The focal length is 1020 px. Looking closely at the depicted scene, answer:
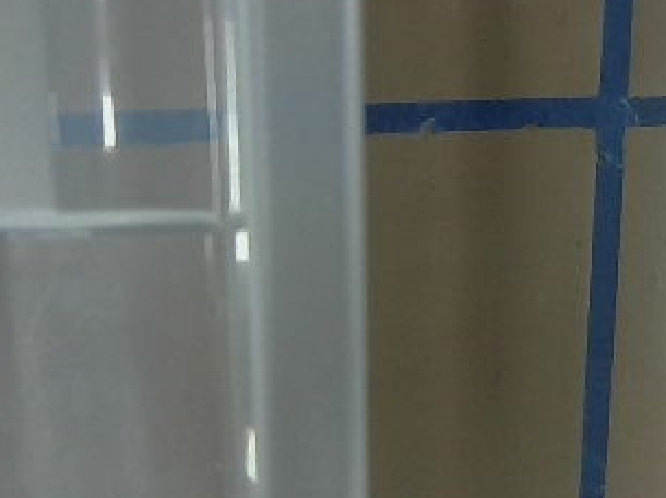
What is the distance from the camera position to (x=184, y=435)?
1.139 feet

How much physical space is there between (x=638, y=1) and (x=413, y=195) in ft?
0.32

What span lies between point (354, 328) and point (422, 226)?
0.04 meters

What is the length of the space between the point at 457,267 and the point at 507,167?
0.04 meters

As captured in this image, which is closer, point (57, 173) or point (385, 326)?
point (57, 173)

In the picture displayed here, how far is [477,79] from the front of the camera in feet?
1.04

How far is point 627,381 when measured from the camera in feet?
1.18

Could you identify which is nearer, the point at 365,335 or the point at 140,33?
the point at 140,33

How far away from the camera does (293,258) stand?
13.05 inches

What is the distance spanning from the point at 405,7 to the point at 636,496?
0.661 feet

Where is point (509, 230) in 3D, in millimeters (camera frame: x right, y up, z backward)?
(59, 6, -335)

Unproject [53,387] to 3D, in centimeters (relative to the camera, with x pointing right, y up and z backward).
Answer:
(-8.6, -4.3, -33.7)

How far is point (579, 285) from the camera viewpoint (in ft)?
1.13

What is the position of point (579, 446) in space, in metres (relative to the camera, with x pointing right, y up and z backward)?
(0.089, -0.072, -0.365)

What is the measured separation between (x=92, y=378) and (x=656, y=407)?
0.638 feet

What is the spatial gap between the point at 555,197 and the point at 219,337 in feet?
0.39

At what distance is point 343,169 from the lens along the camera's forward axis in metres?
0.32

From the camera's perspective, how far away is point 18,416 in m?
0.34

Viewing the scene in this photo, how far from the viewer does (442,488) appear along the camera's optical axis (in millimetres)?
365

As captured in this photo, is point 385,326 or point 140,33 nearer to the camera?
point 140,33

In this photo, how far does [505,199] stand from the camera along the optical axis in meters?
0.33
